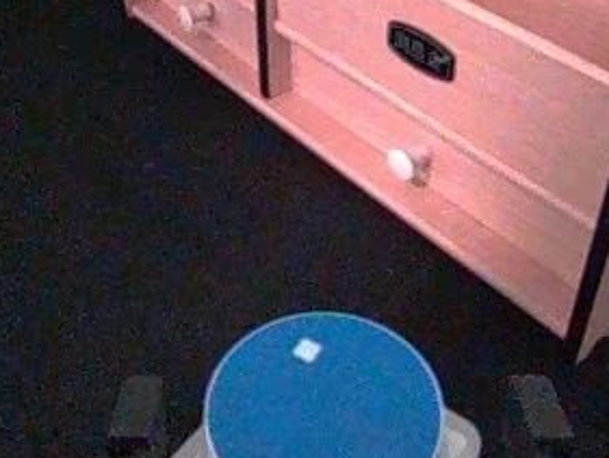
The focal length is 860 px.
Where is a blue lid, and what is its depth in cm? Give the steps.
Pixel: (324, 404)
Edge pixels: (206, 415), (443, 415)
Span in pixels = 443 - 206 = 237 px
True span ~ 5.2 cm
Depth = focal length * true span / span in pixels = 860 * 5.2 / 237 = 18.9 cm
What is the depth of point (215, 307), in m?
0.28
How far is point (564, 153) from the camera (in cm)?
24.9
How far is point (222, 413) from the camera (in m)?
0.19
